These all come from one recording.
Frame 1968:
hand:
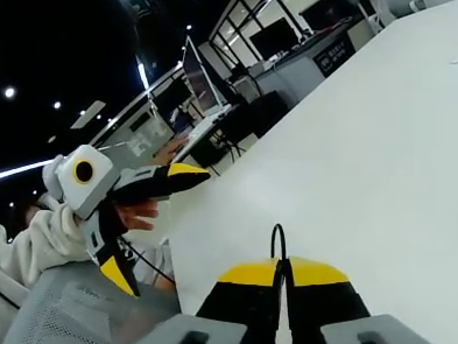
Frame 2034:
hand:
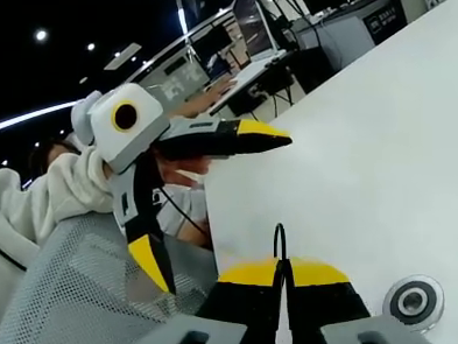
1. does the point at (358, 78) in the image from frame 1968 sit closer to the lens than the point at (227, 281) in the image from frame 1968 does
Nope
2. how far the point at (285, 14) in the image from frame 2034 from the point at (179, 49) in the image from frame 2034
90.8 inches
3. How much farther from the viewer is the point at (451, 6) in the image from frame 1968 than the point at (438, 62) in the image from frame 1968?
5.2 inches
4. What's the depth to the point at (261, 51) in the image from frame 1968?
98.6 inches
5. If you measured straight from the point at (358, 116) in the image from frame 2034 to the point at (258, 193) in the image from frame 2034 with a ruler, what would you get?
7.9 inches
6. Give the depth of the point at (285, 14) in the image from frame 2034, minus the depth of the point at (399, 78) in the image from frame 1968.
135.7 inches
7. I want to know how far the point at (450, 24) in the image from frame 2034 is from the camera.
13.5 inches
